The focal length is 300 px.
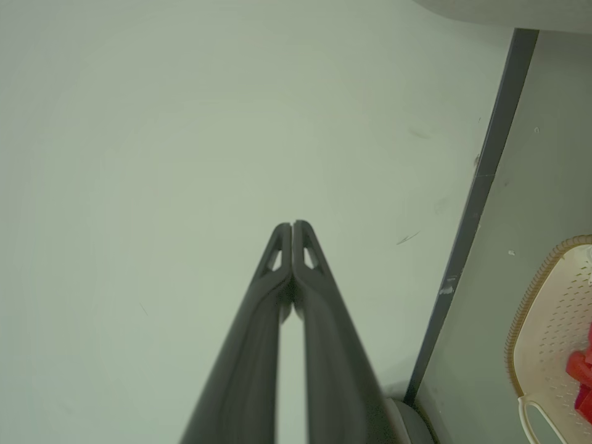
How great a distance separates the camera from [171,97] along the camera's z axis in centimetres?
45.8

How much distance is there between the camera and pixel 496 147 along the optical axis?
58.8 centimetres

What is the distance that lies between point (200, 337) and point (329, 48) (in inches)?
28.18

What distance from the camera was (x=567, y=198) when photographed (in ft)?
1.58

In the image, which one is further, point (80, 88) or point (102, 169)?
point (102, 169)

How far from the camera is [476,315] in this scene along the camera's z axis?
0.75 metres

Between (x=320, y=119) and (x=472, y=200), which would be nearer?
(x=320, y=119)

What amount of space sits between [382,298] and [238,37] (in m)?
0.68

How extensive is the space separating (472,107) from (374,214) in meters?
0.26

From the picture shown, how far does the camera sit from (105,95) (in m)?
0.44

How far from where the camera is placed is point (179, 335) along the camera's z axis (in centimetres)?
76.9

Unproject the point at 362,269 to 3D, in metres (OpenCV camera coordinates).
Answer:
(0.161, 0.115, 0.748)

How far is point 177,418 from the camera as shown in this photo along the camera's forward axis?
1.02 metres

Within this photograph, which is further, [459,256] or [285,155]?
[459,256]

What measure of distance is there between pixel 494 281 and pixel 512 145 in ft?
0.95

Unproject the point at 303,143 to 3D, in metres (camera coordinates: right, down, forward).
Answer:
(0.014, -0.138, 0.536)

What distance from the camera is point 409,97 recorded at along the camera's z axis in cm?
51.4
